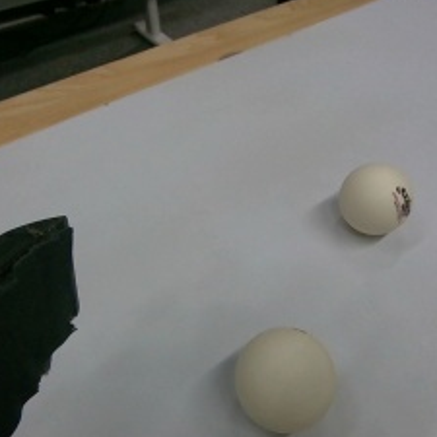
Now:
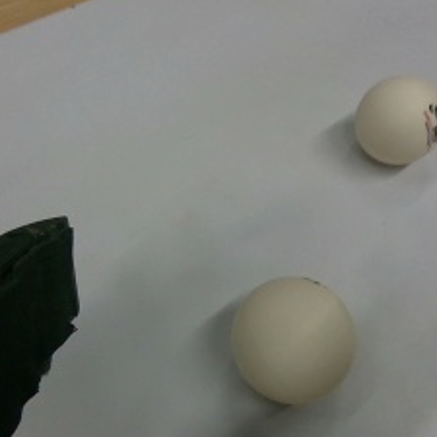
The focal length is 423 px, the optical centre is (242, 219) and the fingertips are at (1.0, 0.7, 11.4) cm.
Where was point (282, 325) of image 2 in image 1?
[274, 364]
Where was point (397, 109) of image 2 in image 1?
[371, 190]
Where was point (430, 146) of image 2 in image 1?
[400, 220]
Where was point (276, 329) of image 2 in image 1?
[270, 367]
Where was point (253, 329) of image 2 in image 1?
[251, 369]
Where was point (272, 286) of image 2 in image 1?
[266, 335]
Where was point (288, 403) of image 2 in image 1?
[282, 430]
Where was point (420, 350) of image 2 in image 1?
[398, 391]
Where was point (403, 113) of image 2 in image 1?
[376, 193]
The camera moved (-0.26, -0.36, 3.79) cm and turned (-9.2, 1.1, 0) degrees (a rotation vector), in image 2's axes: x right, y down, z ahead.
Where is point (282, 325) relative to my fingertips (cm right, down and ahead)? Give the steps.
Same point in image 1: (274, 364)
Lens distortion: small
Without the rotation = (274, 364) rotated by (9.2, -1.1, 0) degrees = (265, 291)
Shift in y = 291 - 325 = -34 px
Pixels from centre = 291 - 219 = 72 px
Depth = (focal length * move down - pixels from centre * move ahead) / shift = (423 * (-0.36) - 72 * 3.79) / (-34) = (-152.28 - 272.88) / (-34) = -425.16 / (-34) = 12.5 cm
Right of the camera = (x - centre x) * depth / focal length = (282 - 242) * 12.5 / 423 = 1.2 cm
Down from the camera = (y - centre y) * depth / focal length = (325 - 219) * 12.5 / 423 = 3.1 cm
Offset = (right, down, depth) - fingertips = (1.2, 3.1, 12.5) - (1.0, 0.7, 11.4) = (0.2, 2.4, 1.1) cm
Between the fingers? no
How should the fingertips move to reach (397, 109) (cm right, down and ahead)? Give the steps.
Same point in image 1: (371, 190)
Lens distortion: small
Without the rotation = (371, 190) rotated by (9.2, -1.1, 0) degrees = (365, 121)
Shift in x = 365 - 397 = -32 px
Pixels from centre = 365 - 242 = 123 px
Depth = (focal length * move right - pixels from centre * move ahead) / shift = (423 * (-0.26) - 123 * 3.79) / (-32) = (-109.98 - 466.17) / (-32) = -576.15 / (-32) = 18.0 cm
Right of the camera = (x - centre x) * depth / focal length = (397 - 242) * 18.0 / 423 = 6.6 cm
Down from the camera = (y - centre y) * depth / focal length = (109 - 219) * 18.0 / 423 = -4.7 cm
Offset = (right, down, depth) - fingertips = (6.6, -4.7, 18.0) - (1.0, 0.7, 11.4) = (5.6, -5.4, 6.6) cm
Between the fingers? no
